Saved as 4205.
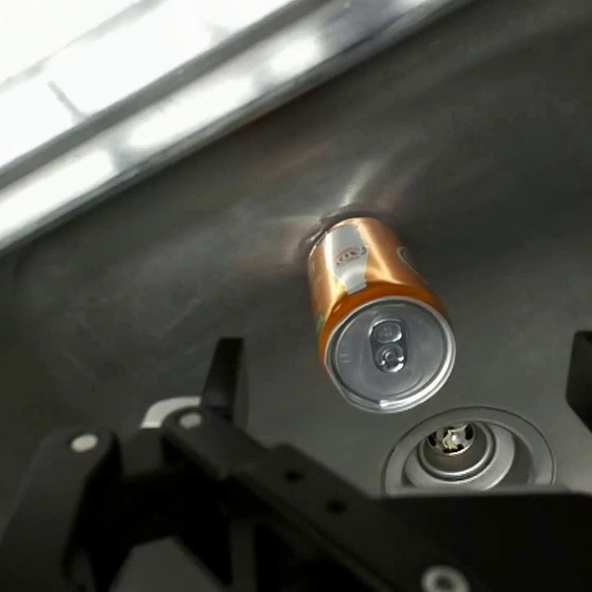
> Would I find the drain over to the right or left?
right
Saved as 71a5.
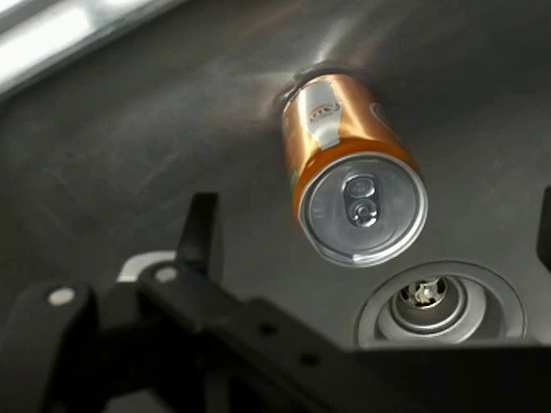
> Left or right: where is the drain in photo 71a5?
right
